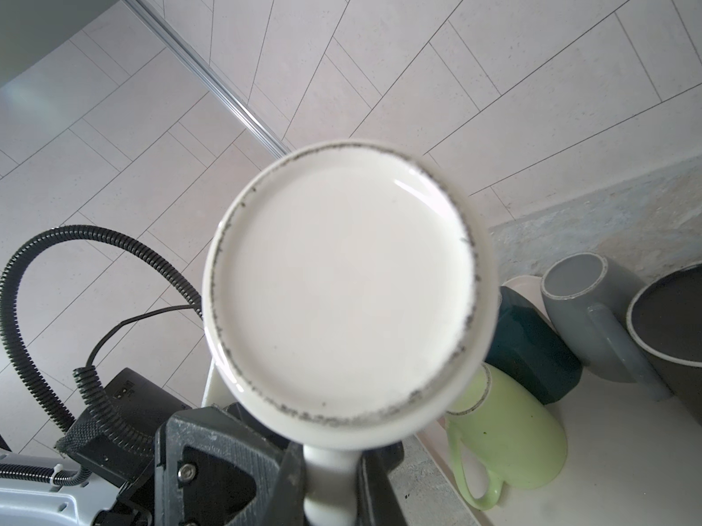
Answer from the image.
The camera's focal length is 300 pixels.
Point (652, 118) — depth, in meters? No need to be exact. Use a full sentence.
Point (652, 118) is at a depth of 0.42 m.
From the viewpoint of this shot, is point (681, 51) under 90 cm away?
yes
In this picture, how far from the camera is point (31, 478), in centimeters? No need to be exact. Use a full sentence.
Point (31, 478) has a depth from the camera of 22 cm.
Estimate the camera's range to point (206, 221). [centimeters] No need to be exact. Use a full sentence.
The estimated depth of point (206, 221) from the camera is 75 cm.
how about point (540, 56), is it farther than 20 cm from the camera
yes
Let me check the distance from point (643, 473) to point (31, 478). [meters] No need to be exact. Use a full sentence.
The estimated distance from point (31, 478) to point (643, 473) is 0.50 m.
